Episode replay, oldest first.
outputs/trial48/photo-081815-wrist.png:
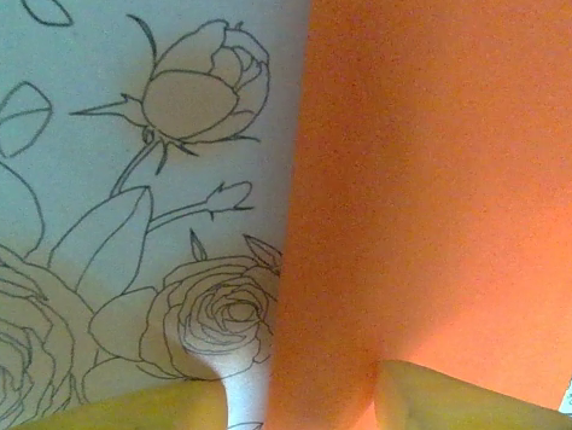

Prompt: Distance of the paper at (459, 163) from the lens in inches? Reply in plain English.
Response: The camera sees the paper at (459, 163) at a depth of 3.4 in.

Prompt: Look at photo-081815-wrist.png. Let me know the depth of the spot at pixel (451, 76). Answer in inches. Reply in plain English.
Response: In camera coordinates, the spot at pixel (451, 76) has a depth of 3.1 in.

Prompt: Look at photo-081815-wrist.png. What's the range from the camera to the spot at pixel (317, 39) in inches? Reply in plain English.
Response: The distance between the camera and the spot at pixel (317, 39) comes out to 2.7 in.

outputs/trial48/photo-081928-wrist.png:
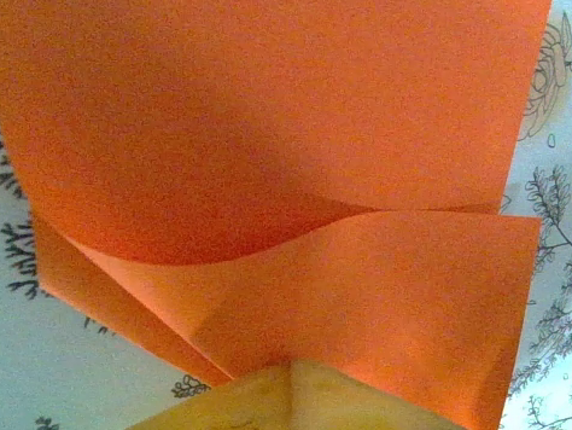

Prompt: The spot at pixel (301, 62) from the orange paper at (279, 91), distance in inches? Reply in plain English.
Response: The vector from the spot at pixel (301, 62) to the orange paper at (279, 91) has a length of 0.2 in.

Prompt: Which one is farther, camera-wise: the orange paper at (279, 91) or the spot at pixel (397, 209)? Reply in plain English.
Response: In terms of distance to the camera, between the orange paper at (279, 91) and the spot at pixel (397, 209) the larger belongs to the spot at pixel (397, 209).

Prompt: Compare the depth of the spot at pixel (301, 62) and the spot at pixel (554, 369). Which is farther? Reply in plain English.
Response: Measured from the camera, the farther of the spot at pixel (301, 62) and the spot at pixel (554, 369) is the spot at pixel (554, 369).

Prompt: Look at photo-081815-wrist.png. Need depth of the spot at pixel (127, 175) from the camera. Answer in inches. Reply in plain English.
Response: Measured from the camera, the spot at pixel (127, 175) is 2.7 in away.

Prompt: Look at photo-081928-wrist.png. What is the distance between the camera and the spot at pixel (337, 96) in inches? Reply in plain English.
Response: The distance from the camera to the spot at pixel (337, 96) is 3.0 in.

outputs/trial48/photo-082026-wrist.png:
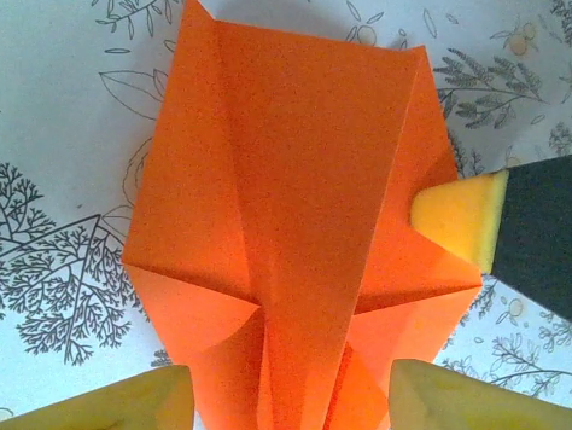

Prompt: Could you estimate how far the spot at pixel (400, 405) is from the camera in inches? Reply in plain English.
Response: The camera sees the spot at pixel (400, 405) at a depth of 3.4 in.

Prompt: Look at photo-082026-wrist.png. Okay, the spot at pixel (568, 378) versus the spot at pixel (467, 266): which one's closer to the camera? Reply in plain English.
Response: From the camera's viewpoint, the closer of the spot at pixel (568, 378) and the spot at pixel (467, 266) is the spot at pixel (467, 266).

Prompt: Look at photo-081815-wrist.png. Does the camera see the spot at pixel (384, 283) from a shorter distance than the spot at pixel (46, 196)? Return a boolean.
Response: False

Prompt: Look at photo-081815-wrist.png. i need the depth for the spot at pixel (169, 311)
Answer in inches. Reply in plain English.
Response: Measured from the camera, the spot at pixel (169, 311) is 3.1 in away.

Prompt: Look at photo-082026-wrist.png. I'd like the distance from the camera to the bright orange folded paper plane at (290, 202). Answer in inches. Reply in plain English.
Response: The bright orange folded paper plane at (290, 202) has a depth from the camera of 5.9 in.

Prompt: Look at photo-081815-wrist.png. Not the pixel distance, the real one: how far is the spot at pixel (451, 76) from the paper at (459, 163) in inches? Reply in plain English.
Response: The straight-line distance between the spot at pixel (451, 76) and the paper at (459, 163) is 0.6 in.

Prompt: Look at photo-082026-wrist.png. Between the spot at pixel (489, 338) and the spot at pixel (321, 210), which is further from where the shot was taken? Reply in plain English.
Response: Of the spot at pixel (321, 210) and the spot at pixel (489, 338), the one with the larger depth is the spot at pixel (489, 338).

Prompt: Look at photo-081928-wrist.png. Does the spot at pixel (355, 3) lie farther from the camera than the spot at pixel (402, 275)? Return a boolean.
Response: False

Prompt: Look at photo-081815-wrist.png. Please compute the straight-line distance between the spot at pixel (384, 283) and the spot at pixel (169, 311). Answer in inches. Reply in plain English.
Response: A string stretched from the spot at pixel (384, 283) to the spot at pixel (169, 311) would measure 1.6 in.

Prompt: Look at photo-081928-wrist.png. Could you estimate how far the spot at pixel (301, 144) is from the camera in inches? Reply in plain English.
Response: The estimated depth of the spot at pixel (301, 144) from the camera is 3.0 in.

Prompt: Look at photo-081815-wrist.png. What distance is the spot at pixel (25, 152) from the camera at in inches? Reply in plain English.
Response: The camera is separated from the spot at pixel (25, 152) by 2.4 in.

